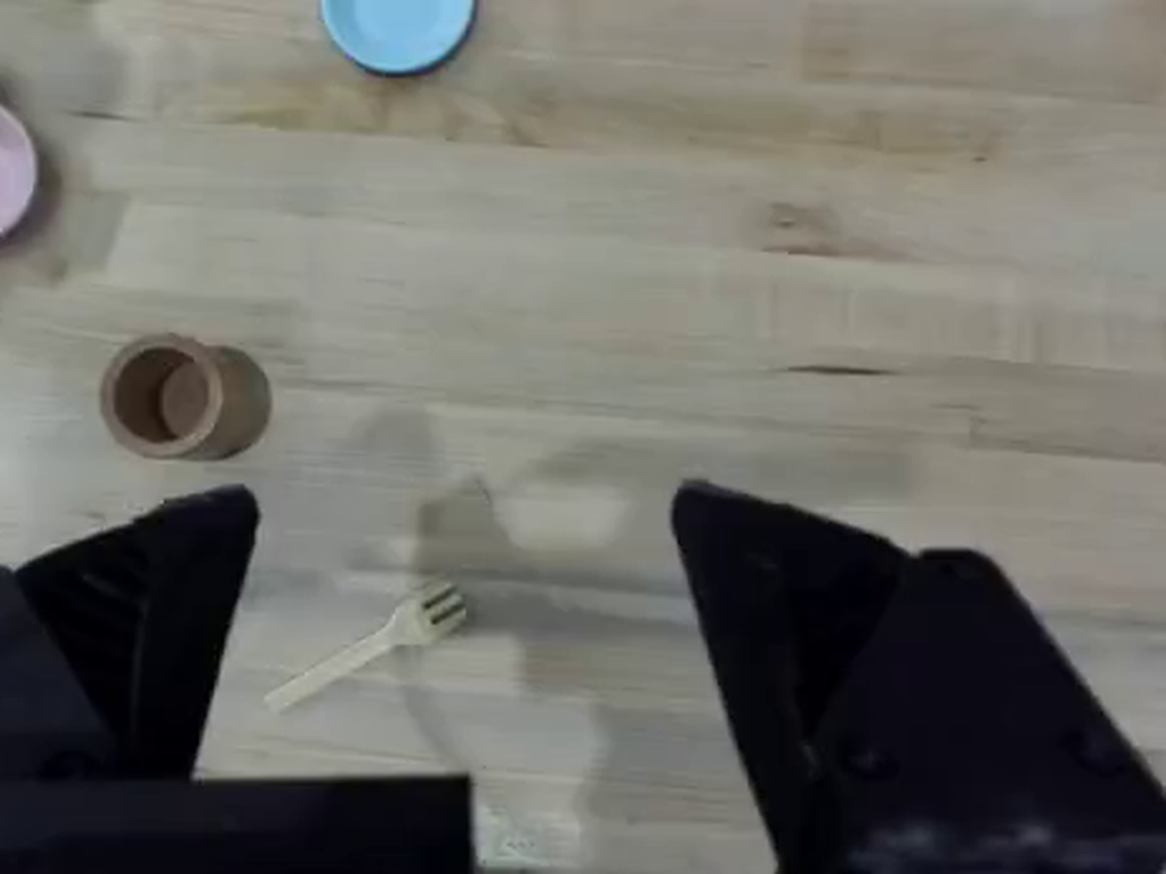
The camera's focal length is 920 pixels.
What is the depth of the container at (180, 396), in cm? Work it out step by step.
True size ≈ 8.1 cm
Edges: (99, 396), (270, 396)
Size in the image = 270 − 99 = 171 px
Distance from the camera = focal length × true size ÷ size in the image = 920 × 8.1 ÷ 171 = 43.6 cm
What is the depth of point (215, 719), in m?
0.471
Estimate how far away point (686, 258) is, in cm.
47.4
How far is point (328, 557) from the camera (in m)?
0.473
